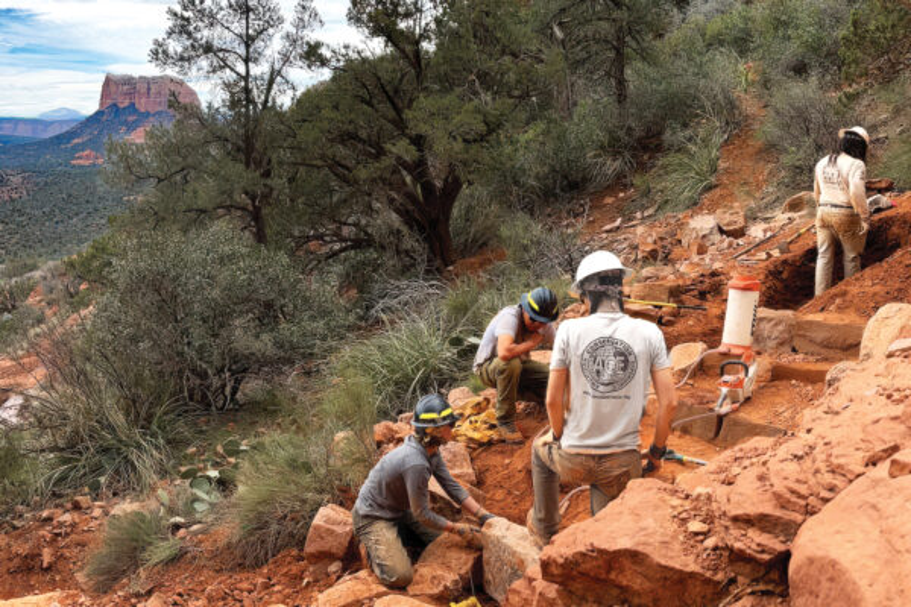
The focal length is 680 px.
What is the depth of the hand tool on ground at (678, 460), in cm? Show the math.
Endpoints: (643, 468), (706, 461)
Real span: about 35.0 cm
Span in the image = sqrt((706 - 643)^2 + (468 - 461)^2) = 63 px
Depth = focal length * real span / span in the image = 680 * 35.0 / 63 = 377.8 cm
